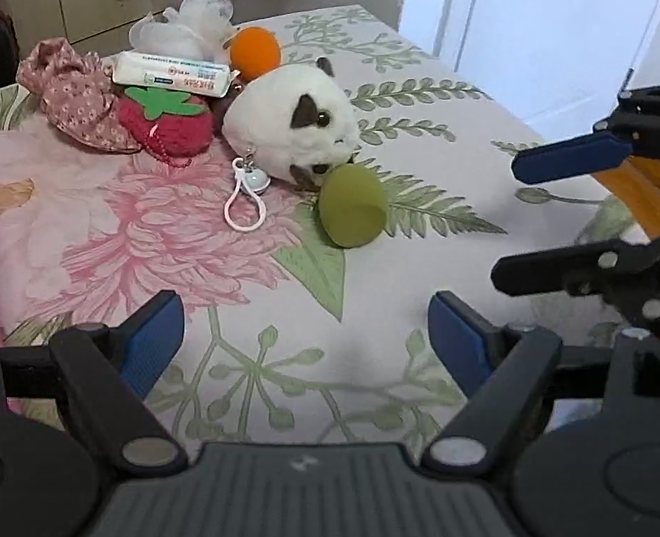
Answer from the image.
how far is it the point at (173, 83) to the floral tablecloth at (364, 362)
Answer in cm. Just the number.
21.8
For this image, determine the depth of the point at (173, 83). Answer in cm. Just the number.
32.5
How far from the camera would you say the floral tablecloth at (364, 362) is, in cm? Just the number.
26.7
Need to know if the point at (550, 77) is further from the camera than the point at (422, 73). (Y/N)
Y
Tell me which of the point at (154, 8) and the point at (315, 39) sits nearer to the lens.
point at (315, 39)
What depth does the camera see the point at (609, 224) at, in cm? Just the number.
35.0
